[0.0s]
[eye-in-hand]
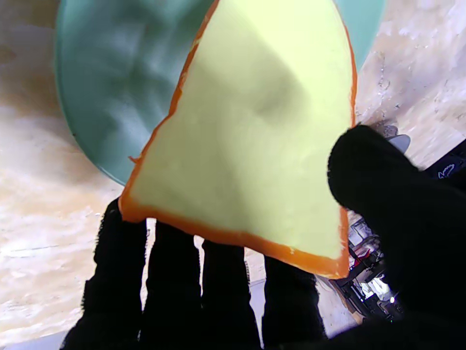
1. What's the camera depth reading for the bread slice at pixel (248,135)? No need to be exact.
Approximately 105 millimetres.
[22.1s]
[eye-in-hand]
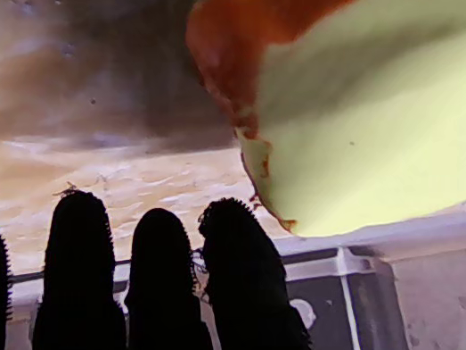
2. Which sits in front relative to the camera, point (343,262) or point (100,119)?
Point (100,119).
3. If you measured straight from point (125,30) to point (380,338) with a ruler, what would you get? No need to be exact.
Approximately 283 millimetres.
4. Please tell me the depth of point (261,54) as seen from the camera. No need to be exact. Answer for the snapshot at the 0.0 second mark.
Approximately 113 millimetres.
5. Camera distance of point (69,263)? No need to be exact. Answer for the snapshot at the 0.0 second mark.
Approximately 236 millimetres.
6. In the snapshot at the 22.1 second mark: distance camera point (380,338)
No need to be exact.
Approximately 329 millimetres.
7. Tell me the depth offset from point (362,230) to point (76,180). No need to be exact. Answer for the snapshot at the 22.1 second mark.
Approximately -141 millimetres.
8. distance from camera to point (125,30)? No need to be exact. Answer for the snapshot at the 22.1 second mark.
Approximately 116 millimetres.
